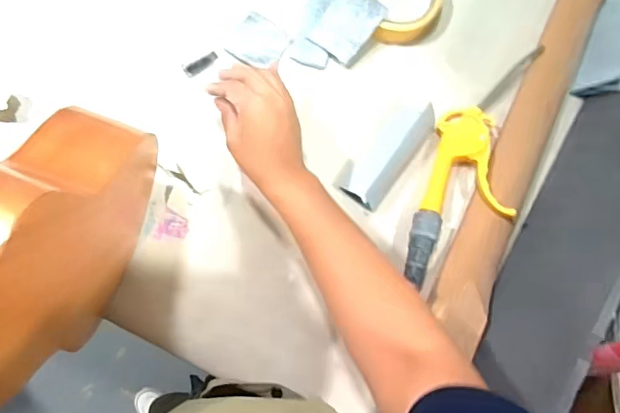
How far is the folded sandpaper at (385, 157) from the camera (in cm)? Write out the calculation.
Edge pixels: (430, 103), (357, 203)
True size ~ 13.0 cm
Size in pixels = sqrt((430 - 357)**2 + (203 - 103)**2) = 124 px
Focal length ~ 490 px
Depth = focal length * true size / size in pixels = 490 * 13.0 / 124 = 51.4 cm
